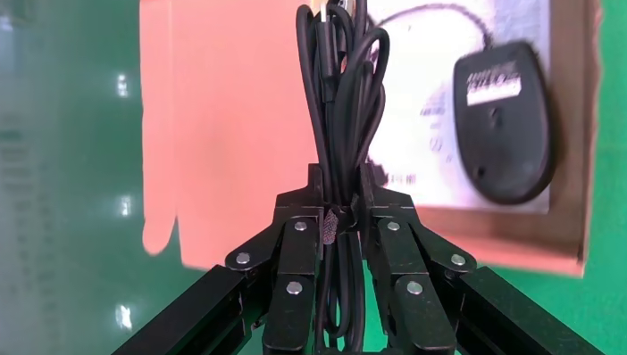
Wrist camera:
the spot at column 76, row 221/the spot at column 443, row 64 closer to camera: spot at column 443, row 64
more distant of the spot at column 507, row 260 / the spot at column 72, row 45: spot at column 72, row 45
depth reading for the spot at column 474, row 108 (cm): 25.1
